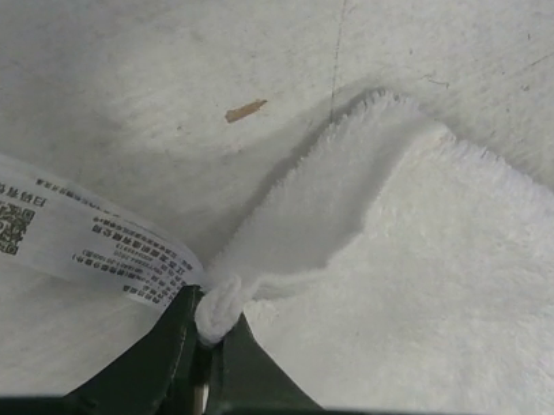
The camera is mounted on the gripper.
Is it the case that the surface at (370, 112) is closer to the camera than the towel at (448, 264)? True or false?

true

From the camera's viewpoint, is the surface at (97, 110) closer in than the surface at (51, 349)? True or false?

true

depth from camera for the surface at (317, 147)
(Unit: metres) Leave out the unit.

0.16

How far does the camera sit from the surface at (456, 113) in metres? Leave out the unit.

0.18

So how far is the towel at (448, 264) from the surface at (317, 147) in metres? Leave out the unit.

0.07

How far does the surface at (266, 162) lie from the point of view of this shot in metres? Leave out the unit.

0.16

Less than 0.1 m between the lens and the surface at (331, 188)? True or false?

false

